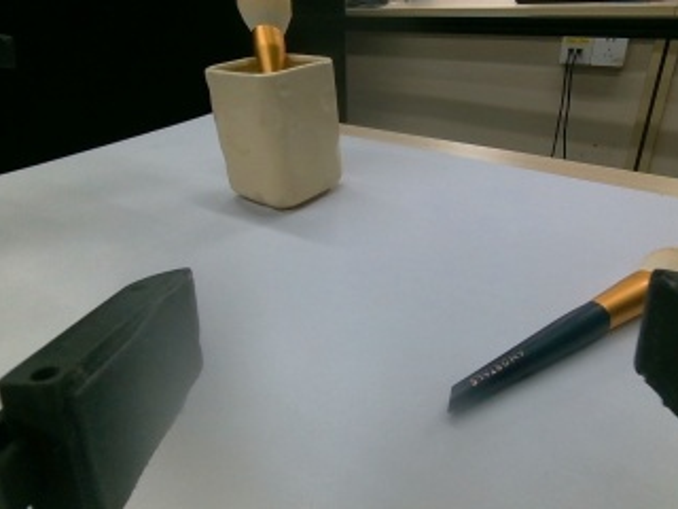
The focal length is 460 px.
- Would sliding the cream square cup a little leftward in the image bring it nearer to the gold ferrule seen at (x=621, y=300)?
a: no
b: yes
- a
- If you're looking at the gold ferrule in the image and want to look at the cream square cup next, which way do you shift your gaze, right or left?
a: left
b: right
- a
